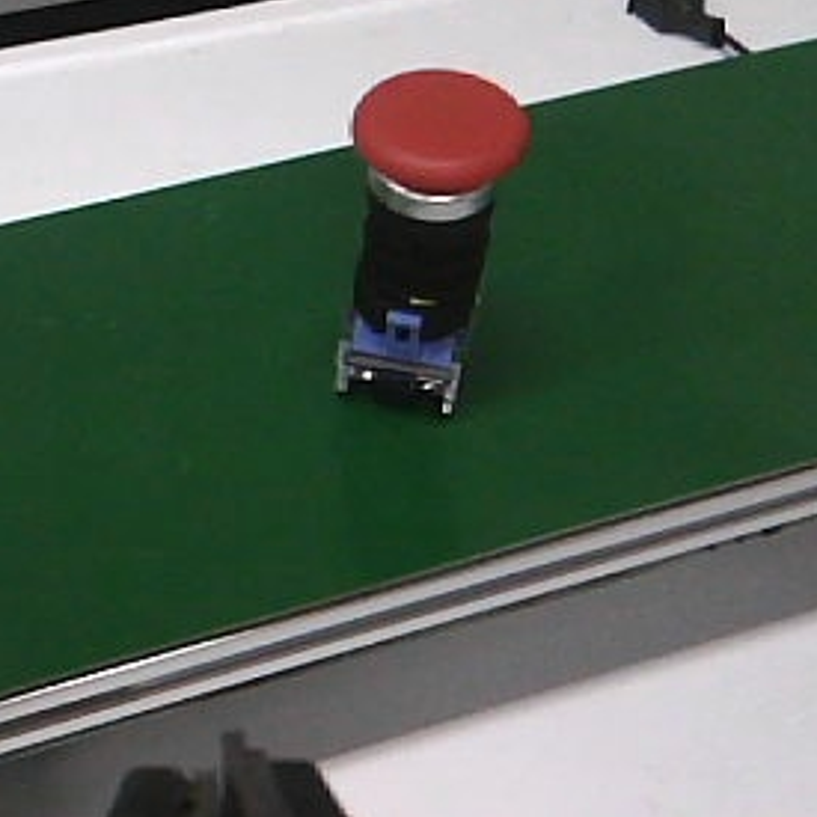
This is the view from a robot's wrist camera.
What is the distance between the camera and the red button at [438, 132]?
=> 29.7 centimetres
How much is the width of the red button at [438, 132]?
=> 3.5 centimetres
